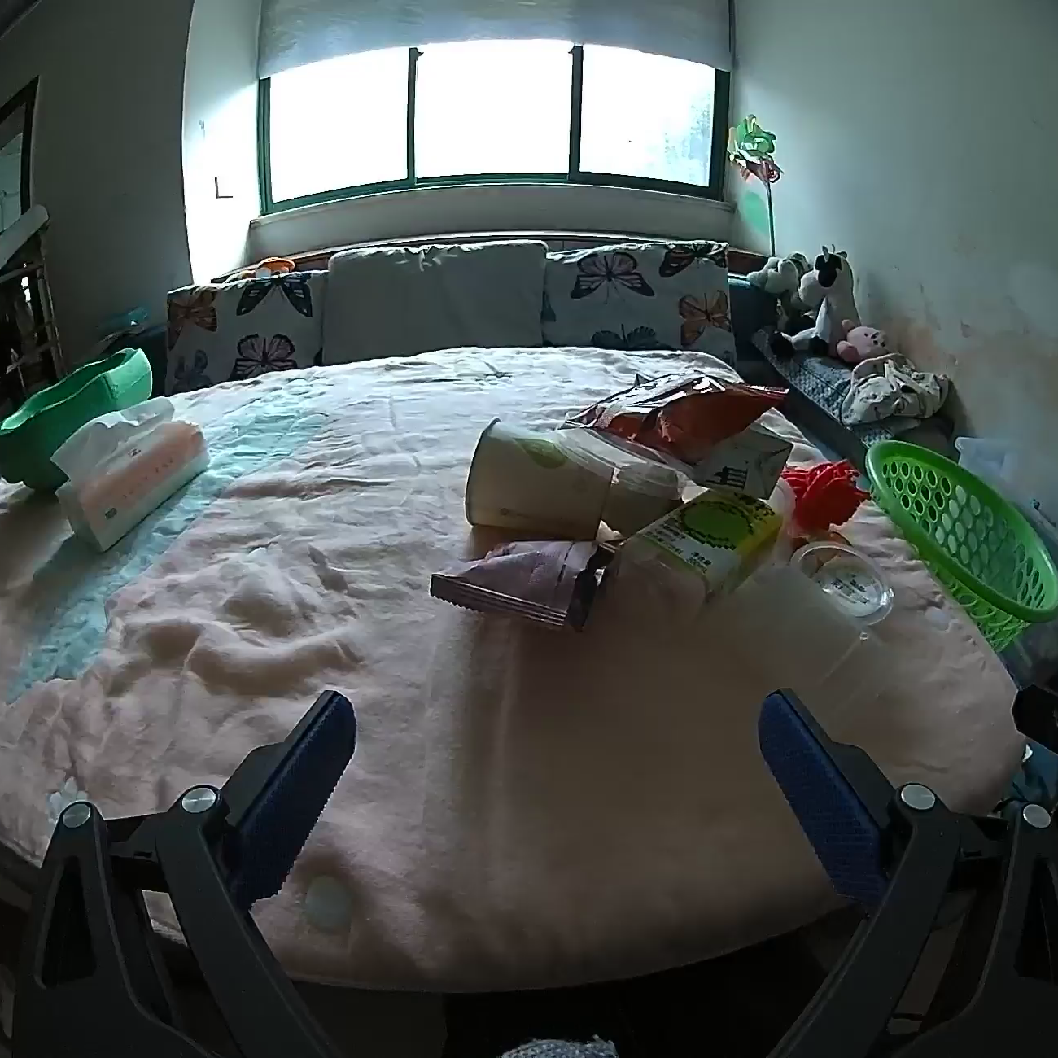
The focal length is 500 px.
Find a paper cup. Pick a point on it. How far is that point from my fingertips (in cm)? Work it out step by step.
Where the fingertips would meet: at (551, 685), depth ≈ 13.1 cm
Paper cup: at (524, 483), depth ≈ 29.8 cm
Ahead = object depth - fingertip depth = 29.8 - 13.1 = 16.7 cm
Right of the fingertips ≈ -1.6 cm
Down from the fingertips ≈ -7.7 cm
Straight-line distance = √(ahead² + right² + down²) = √(16.7² + (-1.6)² + (-7.7)²) = 18.5 cm
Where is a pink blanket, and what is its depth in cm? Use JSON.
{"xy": [547, 806], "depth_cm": 19.2}
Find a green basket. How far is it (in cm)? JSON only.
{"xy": [968, 534], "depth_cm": 45.9}
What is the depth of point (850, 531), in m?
0.352
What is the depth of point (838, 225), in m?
1.144
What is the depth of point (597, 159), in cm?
167.0
